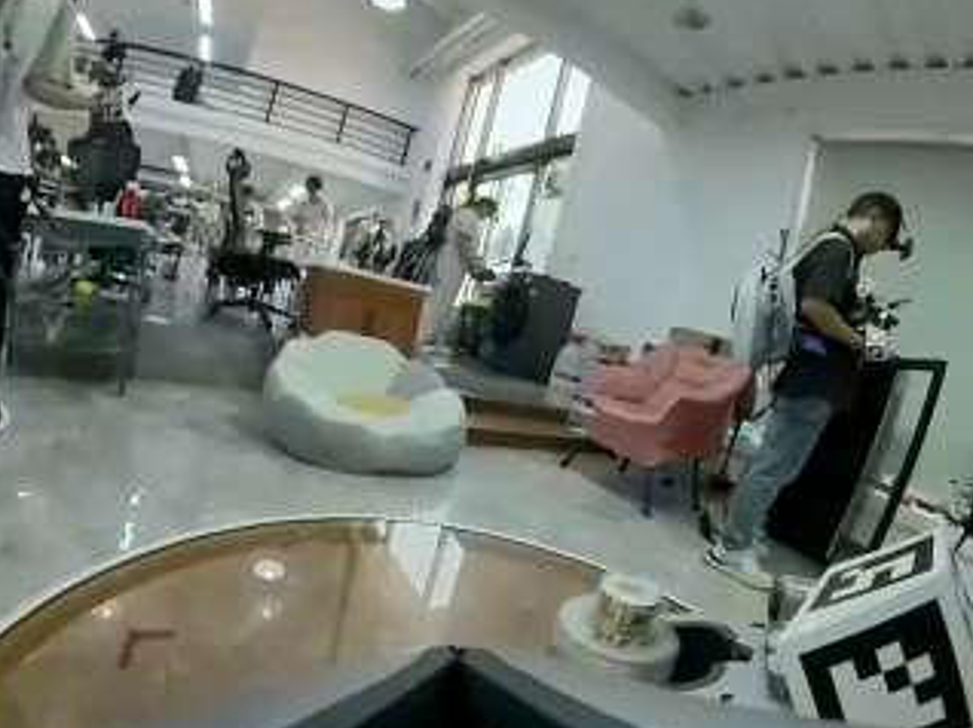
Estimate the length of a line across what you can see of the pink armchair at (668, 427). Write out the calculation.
Real size ≈ 69.8 cm
Edges: (594, 396), (718, 449)
Apparent size = √((718 − 594)² + (449 − 396)²) = 135 px
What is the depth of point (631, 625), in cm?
22.3
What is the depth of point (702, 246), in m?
3.190
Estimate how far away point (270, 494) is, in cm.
144.2
